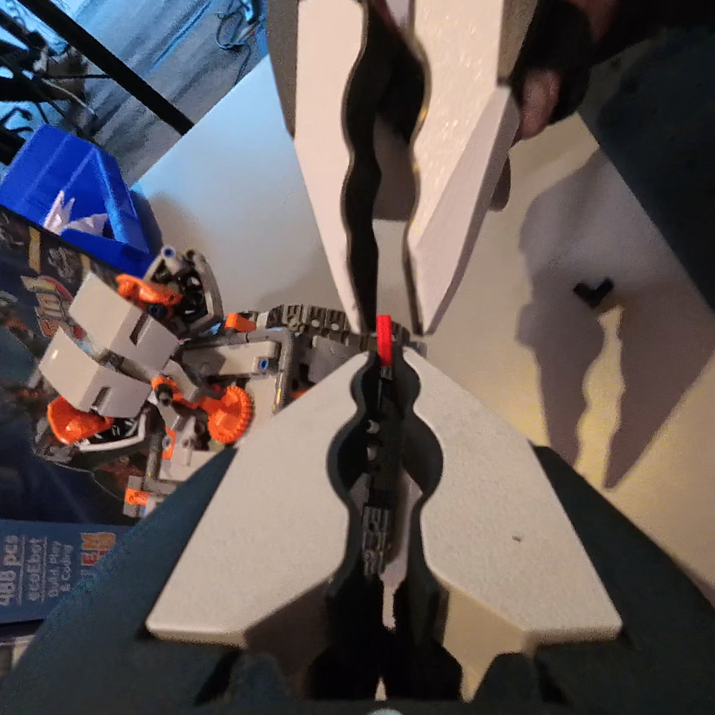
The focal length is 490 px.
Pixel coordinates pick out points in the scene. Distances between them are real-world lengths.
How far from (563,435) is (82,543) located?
31.8 centimetres

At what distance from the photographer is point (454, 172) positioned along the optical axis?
13.2cm

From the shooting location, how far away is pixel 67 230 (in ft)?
1.547

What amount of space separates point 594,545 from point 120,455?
390mm

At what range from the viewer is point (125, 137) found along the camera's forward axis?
104.53 inches

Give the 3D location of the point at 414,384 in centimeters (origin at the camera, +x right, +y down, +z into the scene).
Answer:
(1.4, 0.7, 11.6)

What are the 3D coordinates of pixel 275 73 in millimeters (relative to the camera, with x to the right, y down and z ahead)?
(-25, -88, 166)

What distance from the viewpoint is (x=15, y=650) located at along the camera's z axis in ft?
3.924

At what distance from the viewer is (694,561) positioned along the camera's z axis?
0.207 metres

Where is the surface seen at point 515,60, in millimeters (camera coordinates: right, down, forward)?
(39, -71, 124)

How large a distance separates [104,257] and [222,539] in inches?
19.75

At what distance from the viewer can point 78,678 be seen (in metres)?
0.057

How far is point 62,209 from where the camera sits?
22.89 inches

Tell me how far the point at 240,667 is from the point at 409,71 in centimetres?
17.3

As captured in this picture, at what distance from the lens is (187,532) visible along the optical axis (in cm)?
7.7

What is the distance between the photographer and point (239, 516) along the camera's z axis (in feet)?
0.259
